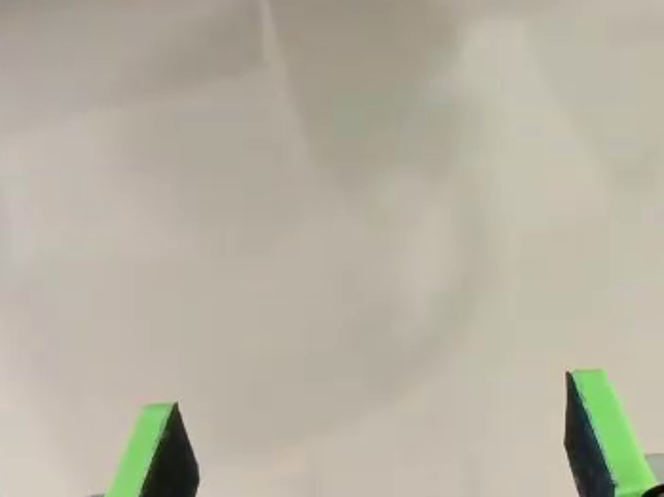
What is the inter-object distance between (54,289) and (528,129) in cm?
26.0

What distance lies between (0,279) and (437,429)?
26.1 cm

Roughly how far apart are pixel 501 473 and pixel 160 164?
0.272 m

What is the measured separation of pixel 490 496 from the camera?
413mm

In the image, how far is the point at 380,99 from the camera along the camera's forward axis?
316mm

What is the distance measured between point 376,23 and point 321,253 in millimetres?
116

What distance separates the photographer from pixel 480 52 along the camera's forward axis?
30.7 centimetres

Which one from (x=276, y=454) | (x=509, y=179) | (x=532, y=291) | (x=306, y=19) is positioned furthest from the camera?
(x=276, y=454)

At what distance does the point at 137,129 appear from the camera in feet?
1.050

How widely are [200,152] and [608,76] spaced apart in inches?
7.95

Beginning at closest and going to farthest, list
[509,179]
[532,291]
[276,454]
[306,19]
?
1. [306,19]
2. [509,179]
3. [532,291]
4. [276,454]

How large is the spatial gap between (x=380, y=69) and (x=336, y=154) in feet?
0.150

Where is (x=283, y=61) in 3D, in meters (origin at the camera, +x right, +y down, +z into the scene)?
(-0.023, -0.085, 0.308)

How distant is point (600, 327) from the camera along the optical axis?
1.200 ft

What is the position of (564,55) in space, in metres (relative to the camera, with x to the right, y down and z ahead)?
(0.111, -0.091, 0.307)

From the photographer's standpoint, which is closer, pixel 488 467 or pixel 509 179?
pixel 509 179

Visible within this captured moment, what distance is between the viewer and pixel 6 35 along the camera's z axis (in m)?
0.300

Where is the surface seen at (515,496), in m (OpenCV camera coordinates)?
(0.115, 0.160, 0.414)

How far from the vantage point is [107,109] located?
31.6cm

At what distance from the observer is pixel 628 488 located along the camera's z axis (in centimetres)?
9.8

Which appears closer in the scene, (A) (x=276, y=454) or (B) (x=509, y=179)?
(B) (x=509, y=179)

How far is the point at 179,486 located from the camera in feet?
0.439
